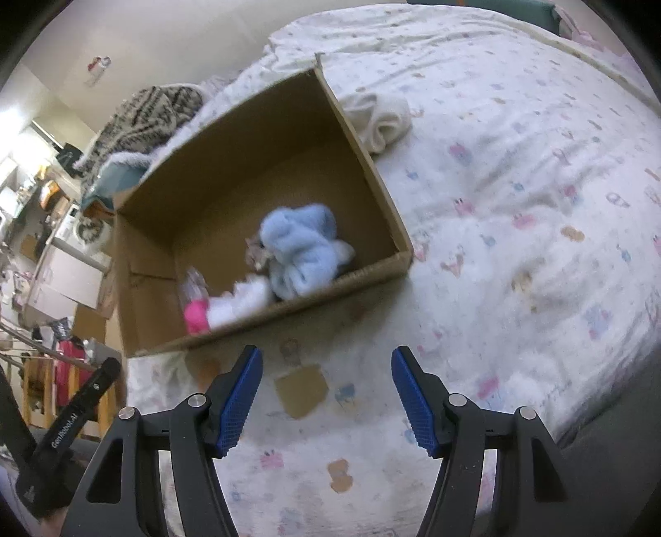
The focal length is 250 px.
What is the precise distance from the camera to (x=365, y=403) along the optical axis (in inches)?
6.87

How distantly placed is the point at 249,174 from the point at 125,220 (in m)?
0.17

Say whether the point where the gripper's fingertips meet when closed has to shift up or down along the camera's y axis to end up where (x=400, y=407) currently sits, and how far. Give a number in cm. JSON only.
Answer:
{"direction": "down", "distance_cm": 4.9}

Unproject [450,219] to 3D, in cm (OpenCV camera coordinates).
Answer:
(11.7, -6.4, 21.7)

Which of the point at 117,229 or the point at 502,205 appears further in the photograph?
the point at 117,229

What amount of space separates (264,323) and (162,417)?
0.16 metres

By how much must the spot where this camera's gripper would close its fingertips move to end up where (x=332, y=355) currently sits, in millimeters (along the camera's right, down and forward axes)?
(2, 20, 75)

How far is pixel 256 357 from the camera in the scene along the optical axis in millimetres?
105

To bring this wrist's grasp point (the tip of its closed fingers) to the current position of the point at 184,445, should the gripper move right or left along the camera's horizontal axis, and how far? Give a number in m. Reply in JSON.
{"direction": "left", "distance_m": 0.041}

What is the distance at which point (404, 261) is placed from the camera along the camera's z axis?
146 millimetres

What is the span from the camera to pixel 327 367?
0.660 ft

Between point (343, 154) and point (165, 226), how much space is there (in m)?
0.26

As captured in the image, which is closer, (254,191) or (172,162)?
(172,162)

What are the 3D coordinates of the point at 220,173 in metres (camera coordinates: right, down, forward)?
(-0.124, -0.130, 0.252)

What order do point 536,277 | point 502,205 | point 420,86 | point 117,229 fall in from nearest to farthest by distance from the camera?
point 536,277, point 502,205, point 117,229, point 420,86

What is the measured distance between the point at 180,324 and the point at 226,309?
0.428 feet

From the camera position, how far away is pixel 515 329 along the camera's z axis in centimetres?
14.4

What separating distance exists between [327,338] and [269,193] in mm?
174

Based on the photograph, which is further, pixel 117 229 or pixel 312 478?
pixel 117 229

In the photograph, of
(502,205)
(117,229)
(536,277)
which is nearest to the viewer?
(536,277)

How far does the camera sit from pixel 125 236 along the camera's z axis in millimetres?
233

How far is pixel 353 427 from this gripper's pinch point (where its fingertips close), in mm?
83

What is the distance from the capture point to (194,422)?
61 millimetres

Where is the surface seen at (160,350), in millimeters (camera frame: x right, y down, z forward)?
(-159, 61, 198)

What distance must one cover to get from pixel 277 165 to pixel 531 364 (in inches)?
12.47

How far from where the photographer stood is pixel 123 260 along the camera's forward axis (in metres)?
0.22

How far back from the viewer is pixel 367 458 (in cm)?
15.0
